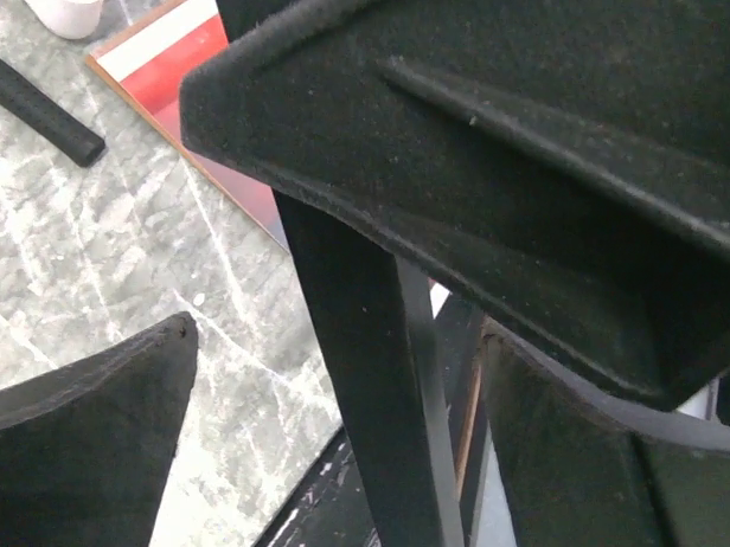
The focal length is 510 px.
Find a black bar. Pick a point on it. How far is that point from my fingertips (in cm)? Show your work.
Where the fingertips would meet: at (337, 326), depth ≈ 14.9 cm
Black bar: at (365, 289), depth ≈ 10.1 cm
Ahead = object depth - fingertip depth = 10.1 - 14.9 = -4.8 cm
Right of the fingertips ≈ 0.7 cm
Down from the fingertips ≈ -1.3 cm
Total distance = √(ahead² + right² + down²) = √((-4.8)² + 0.7² + (-1.3)²) = 5.0 cm
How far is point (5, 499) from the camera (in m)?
0.07
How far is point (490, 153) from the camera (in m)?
0.06
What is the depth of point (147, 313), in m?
0.31
